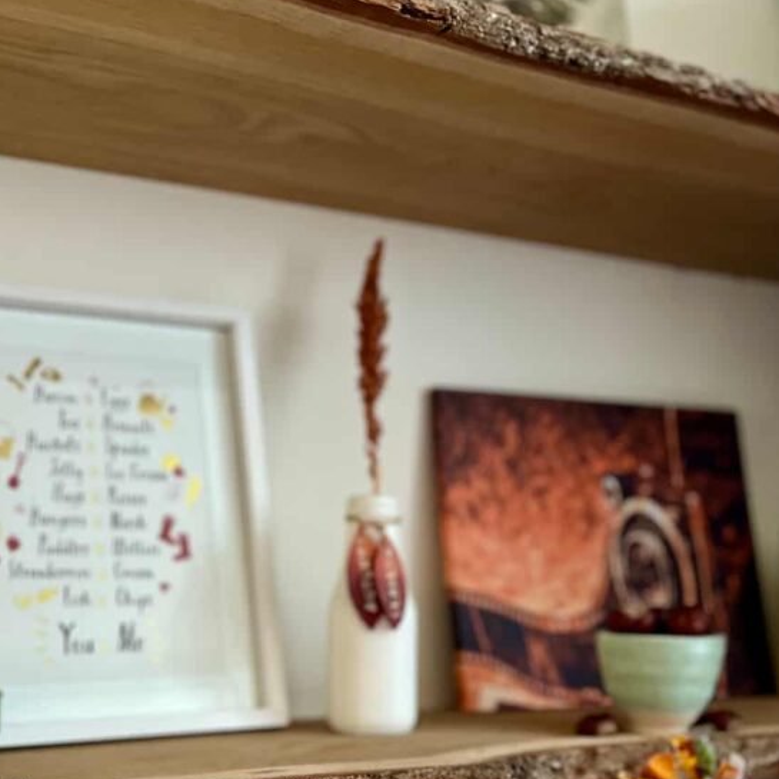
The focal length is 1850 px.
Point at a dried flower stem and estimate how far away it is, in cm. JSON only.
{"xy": [370, 358], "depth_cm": 121.4}
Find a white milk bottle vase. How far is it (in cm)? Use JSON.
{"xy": [370, 626], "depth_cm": 118.2}
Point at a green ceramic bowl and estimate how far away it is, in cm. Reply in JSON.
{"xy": [659, 678], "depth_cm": 118.0}
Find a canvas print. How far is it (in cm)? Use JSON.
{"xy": [586, 539], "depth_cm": 135.5}
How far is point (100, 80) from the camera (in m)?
1.074
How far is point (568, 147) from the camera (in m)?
1.175
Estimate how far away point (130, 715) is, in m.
1.153
